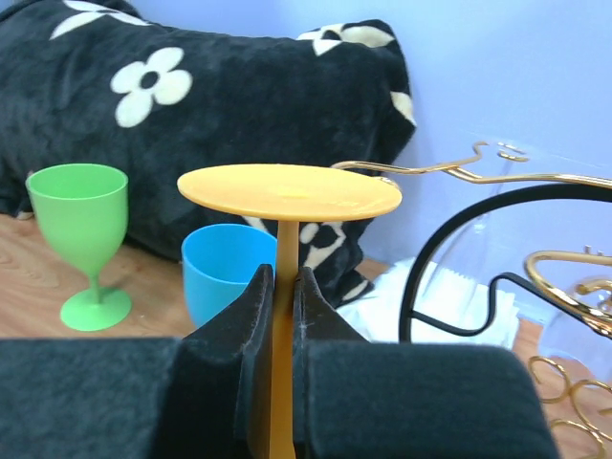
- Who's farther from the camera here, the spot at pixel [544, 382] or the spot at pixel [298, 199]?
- The spot at pixel [544, 382]
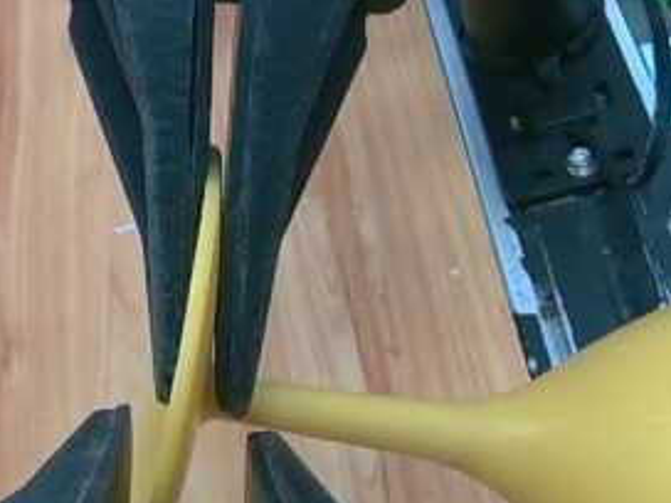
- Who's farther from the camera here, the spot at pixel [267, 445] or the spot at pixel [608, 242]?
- The spot at pixel [608, 242]
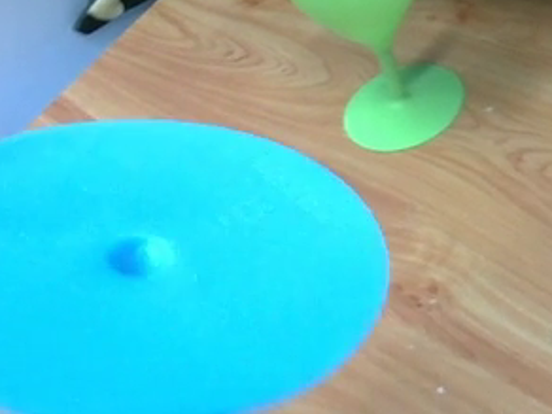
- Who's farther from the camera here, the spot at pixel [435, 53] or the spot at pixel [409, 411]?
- The spot at pixel [435, 53]
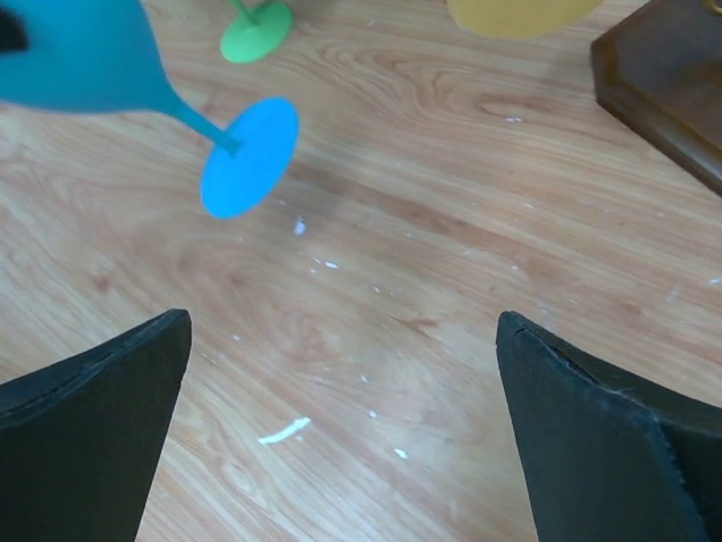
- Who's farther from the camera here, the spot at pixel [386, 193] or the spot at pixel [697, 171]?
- The spot at pixel [386, 193]
